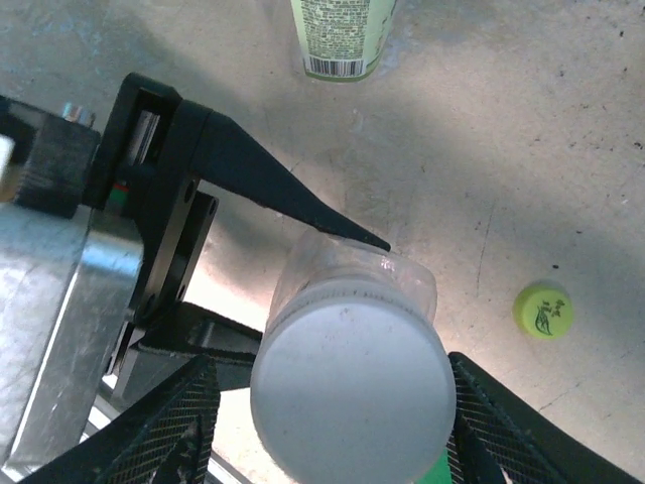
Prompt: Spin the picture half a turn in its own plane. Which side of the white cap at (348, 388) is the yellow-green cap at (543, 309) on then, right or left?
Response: left

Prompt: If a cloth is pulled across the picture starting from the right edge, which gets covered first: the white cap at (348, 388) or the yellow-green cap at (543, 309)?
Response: the yellow-green cap

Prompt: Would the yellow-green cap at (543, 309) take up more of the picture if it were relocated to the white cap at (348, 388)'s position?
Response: yes

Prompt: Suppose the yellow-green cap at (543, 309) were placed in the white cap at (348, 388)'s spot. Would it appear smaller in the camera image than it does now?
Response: no

